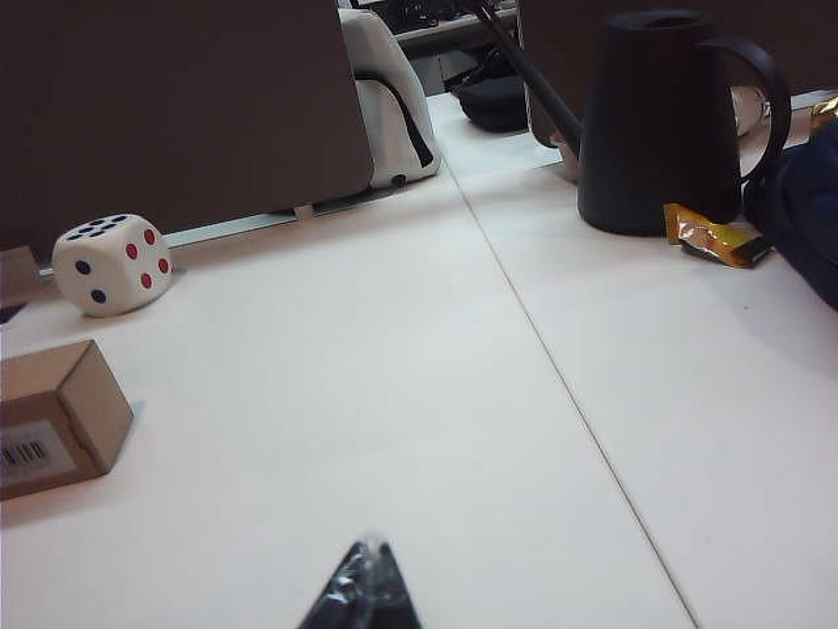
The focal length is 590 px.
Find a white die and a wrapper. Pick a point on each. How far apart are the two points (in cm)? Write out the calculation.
White die: pixel (113, 262), depth ≈ 57.3 cm
Wrapper: pixel (714, 235), depth ≈ 47.1 cm
Difference in the image plane ≈ 52.7 cm
Depth difference = 57.3 − 47.1 = 10.2 cm
Straight-line distance = √(difference in the image plane² + depth difference²) = √(52.7² + 10.2²) = 53.7 cm
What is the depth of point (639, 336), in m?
0.399
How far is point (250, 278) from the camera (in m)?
0.624
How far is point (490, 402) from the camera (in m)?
0.367
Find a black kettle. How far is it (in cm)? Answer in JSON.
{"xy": [668, 118], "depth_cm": 47.8}
